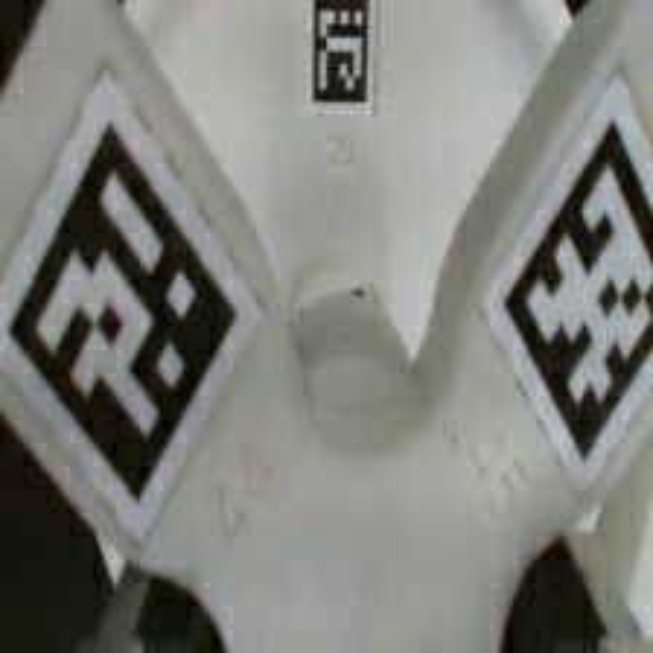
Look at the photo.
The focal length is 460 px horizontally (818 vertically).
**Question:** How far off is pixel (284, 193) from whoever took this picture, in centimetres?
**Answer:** 17.3 centimetres

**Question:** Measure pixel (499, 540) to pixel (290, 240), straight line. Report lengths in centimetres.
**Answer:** 12.0 centimetres

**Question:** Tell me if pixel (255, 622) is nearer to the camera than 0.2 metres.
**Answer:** Yep

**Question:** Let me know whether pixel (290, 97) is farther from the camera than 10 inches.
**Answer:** Nope

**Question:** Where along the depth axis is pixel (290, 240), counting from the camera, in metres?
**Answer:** 0.175 metres

